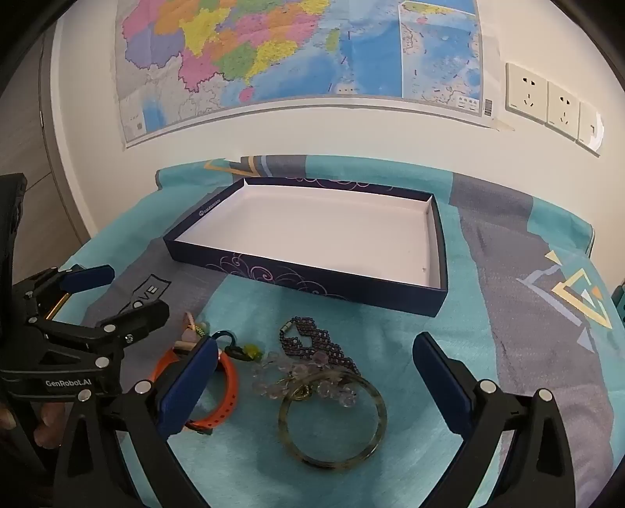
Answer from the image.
point (450, 102) camera range (centimeters):
26
range point (482, 176) to point (386, 359) (centimeters):
36
point (444, 174) distance from viewpoint (centimeters):
33
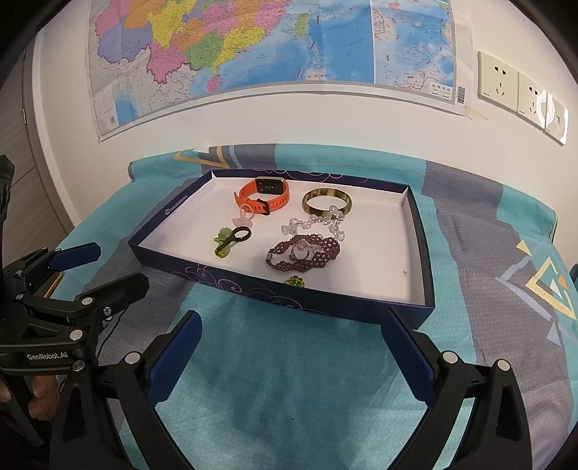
point (351, 369) camera range (centimeters):
13
range point (261, 85) to point (351, 369) (centimeters):
40
point (479, 234) distance from viewpoint (centimeters):
21
